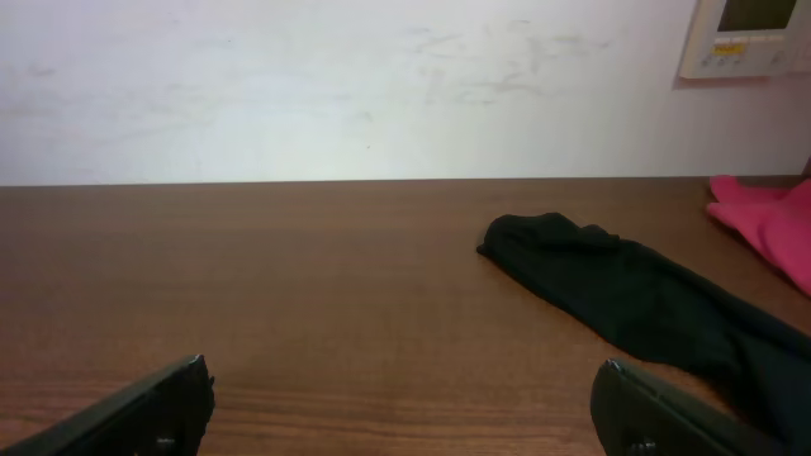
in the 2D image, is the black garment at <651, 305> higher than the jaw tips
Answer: Yes
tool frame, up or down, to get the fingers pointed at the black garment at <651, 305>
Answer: Down
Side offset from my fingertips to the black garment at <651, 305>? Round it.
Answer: Right: 21 centimeters
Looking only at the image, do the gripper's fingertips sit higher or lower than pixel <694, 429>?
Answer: Higher
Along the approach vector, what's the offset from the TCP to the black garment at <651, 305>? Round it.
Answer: 21 centimeters
